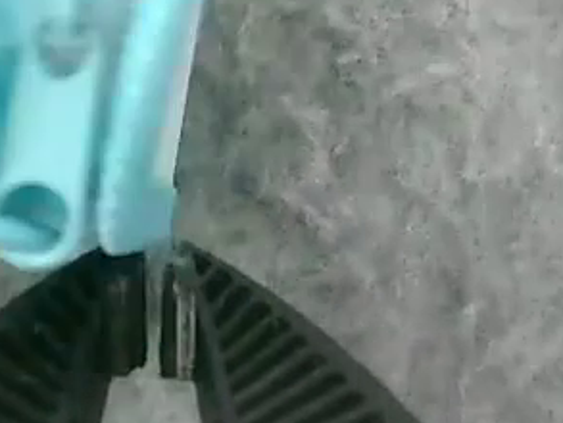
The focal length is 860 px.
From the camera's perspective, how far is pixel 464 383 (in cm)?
21.4

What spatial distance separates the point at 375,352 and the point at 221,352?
0.10 metres

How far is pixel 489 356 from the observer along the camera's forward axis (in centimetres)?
21.6

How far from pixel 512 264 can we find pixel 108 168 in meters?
0.14

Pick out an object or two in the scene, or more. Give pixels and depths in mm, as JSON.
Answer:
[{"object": "slider", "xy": [41, 137], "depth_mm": 106}]

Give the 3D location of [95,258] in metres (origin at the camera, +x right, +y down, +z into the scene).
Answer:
(-0.027, 0.007, 0.126)

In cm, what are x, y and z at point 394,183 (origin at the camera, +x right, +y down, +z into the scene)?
(2.7, -0.7, 21.0)

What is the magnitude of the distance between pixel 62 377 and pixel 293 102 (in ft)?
0.37

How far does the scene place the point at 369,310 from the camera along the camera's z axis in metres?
0.21

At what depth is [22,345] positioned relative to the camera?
10.7 centimetres

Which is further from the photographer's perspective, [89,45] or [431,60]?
[431,60]

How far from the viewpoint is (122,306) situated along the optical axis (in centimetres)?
12.1

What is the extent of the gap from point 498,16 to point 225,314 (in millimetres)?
135

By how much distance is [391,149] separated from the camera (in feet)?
0.69

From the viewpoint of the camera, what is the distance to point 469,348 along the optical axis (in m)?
0.21

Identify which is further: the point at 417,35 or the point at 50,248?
the point at 417,35

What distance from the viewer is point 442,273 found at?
0.21 metres
